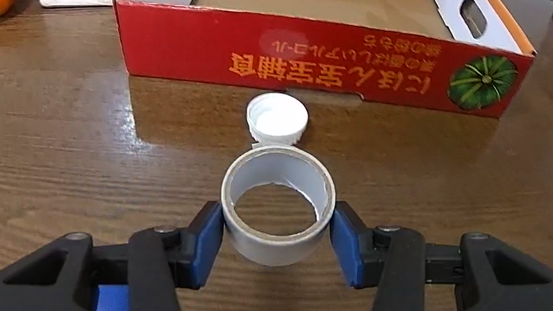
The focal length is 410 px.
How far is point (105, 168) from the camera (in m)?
0.25
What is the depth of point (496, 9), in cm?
33.7
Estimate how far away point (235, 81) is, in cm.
31.2
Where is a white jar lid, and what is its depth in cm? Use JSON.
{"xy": [275, 116], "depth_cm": 27.5}
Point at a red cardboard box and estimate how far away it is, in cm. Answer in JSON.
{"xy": [402, 8], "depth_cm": 44.5}
